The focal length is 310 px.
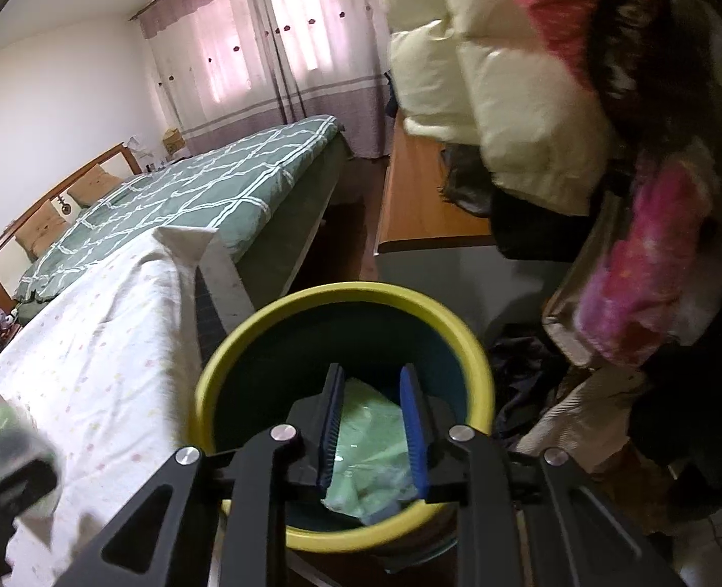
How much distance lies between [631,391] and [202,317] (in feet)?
2.028

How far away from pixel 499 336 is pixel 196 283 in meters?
0.639

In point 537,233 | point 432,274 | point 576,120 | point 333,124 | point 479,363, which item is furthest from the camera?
point 333,124

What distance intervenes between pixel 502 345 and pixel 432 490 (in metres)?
0.655

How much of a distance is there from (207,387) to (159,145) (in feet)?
12.121

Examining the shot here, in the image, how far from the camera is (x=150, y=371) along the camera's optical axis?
20.2 centimetres

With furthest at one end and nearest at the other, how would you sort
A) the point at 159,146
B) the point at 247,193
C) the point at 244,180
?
the point at 159,146, the point at 244,180, the point at 247,193

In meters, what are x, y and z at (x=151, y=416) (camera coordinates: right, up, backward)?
(-0.147, -0.085, -0.170)

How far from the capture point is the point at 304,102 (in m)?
2.467

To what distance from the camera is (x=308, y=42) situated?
6.895 ft

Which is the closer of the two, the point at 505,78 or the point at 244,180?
the point at 505,78

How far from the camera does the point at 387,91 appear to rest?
2.274 metres

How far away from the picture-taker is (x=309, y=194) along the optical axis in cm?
138.2

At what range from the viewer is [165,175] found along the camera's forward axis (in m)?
1.970

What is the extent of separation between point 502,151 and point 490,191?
1.335ft

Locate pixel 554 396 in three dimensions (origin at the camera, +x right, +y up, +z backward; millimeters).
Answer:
(378, -202, -504)

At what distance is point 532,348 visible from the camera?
601 mm

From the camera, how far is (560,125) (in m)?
0.146

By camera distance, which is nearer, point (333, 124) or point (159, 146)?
point (333, 124)

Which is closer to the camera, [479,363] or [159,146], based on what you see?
[479,363]

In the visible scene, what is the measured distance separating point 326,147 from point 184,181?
860 millimetres

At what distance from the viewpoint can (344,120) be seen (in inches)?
98.59

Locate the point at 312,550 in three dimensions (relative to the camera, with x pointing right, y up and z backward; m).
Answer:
(-0.029, -0.146, -0.132)
